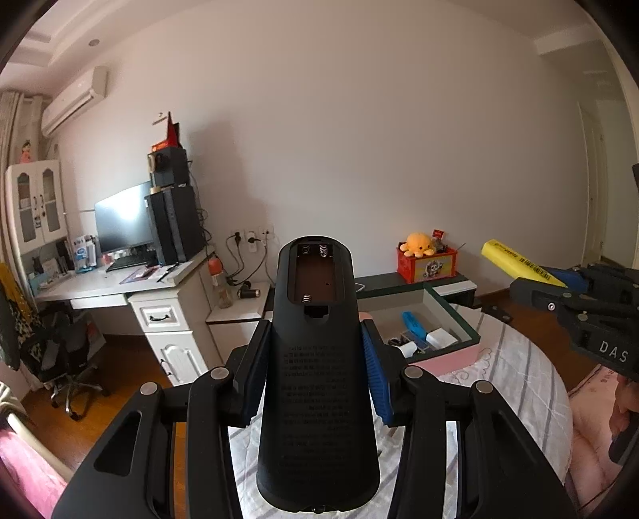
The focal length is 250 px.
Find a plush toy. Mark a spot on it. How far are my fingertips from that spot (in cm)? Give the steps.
Where the fingertips would meet: at (312, 326), depth ≈ 13.1 cm
Plush toy: at (418, 246), depth ≈ 125.4 cm
Forward = object depth − fingertip depth = 125.4 − 13.1 = 112.3 cm
Right of the fingertips ≈ 57.2 cm
Down from the fingertips ≈ -12.5 cm
Straight-line distance = √(forward² + right² + down²) = √(112.3² + 57.2² + (-12.5)²) = 126.6 cm
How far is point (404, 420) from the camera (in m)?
0.061
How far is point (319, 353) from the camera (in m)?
0.094
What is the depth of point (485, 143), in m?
1.255
